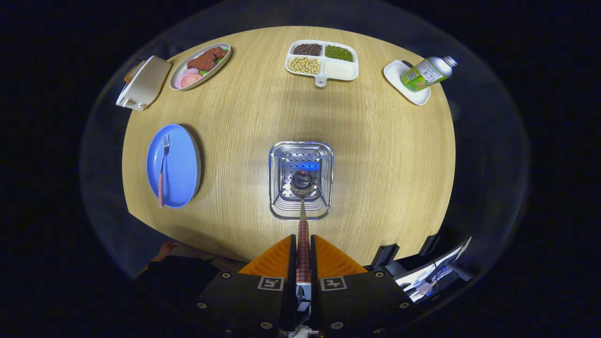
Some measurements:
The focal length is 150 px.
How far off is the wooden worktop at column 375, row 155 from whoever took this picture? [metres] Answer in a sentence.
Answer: The distance from the camera to the wooden worktop at column 375, row 155 is 0.264 metres.
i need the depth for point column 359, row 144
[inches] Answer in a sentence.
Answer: From the viewpoint of this photo, point column 359, row 144 is 10.3 inches away.
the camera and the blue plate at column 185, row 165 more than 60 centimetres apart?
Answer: No
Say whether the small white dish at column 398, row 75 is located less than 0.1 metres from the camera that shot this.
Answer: No
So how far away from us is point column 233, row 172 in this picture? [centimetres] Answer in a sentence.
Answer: The camera is separated from point column 233, row 172 by 26.7 centimetres.
